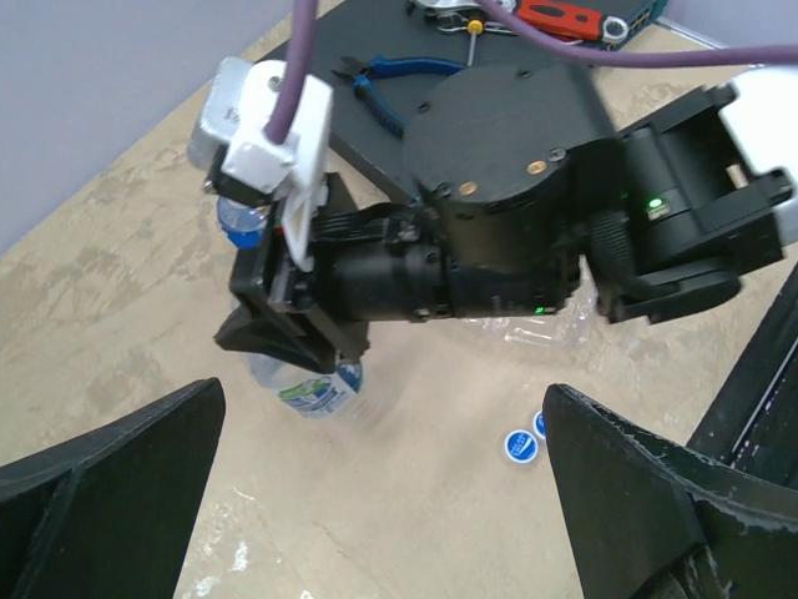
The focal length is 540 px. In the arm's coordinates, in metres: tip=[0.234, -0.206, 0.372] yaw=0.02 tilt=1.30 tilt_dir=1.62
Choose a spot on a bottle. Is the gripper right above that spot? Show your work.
Bottle: at (314, 393)
Going straight down, the gripper lands at: (436, 512)
Offset right in the picture ≈ -0.079 m
Offset up in the picture ≈ 0.067 m
Picture right, in the arm's axes = (cos(yaw), sin(yaw)) = (cos(0.02), sin(0.02)) = (1.000, 0.020)
Picture up, in the arm's axes = (-sin(yaw), cos(yaw)) = (-0.020, 1.000)
Move = offset right × picture right + offset up × picture up = -0.079 × (1.000, 0.020) + 0.067 × (-0.020, 1.000) = (-0.080, 0.065) m
New position = tip + move = (0.234, -0.206) + (-0.080, 0.065) = (0.154, -0.141) m
Distance to move = √((-0.080)² + 0.065²) = 0.103 m
Lined up (within 0.02 m)? 0.103 ≥ 0.02, so no
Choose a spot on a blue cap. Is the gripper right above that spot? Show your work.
Blue cap: at (520, 442)
Going straight down, the gripper lands at: (436, 512)
Offset right in the picture ≈ 0.077 m
Offset up in the picture ≈ 0.057 m
Picture right, in the arm's axes = (cos(yaw), sin(yaw)) = (cos(0.02), sin(0.02)) = (1.000, 0.020)
Picture up, in the arm's axes = (-sin(yaw), cos(yaw)) = (-0.020, 1.000)
Move = offset right × picture right + offset up × picture up = 0.077 × (1.000, 0.020) + 0.057 × (-0.020, 1.000) = (0.076, 0.059) m
New position = tip + move = (0.234, -0.206) + (0.076, 0.059) = (0.310, -0.147) m
Distance to move = √(0.076² + 0.059²) = 0.096 m
Lined up (within 0.02 m)? 0.096 ≥ 0.02, so no
